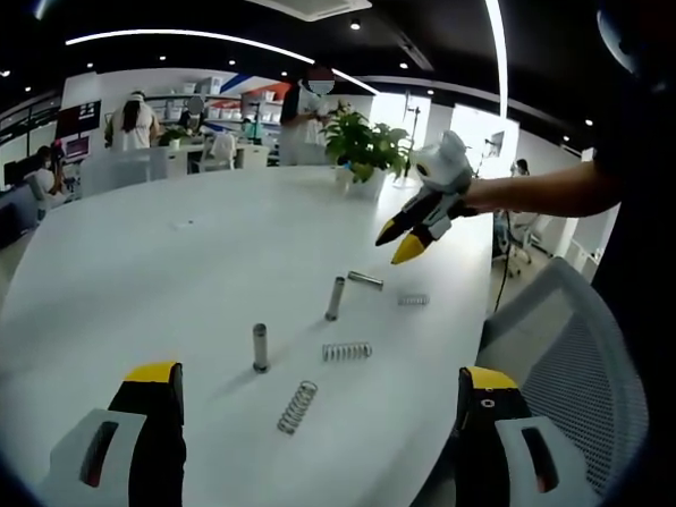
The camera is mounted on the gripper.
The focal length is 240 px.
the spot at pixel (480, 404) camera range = 0.067 m
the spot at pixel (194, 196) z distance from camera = 0.647 m
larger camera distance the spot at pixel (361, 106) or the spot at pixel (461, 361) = the spot at pixel (361, 106)
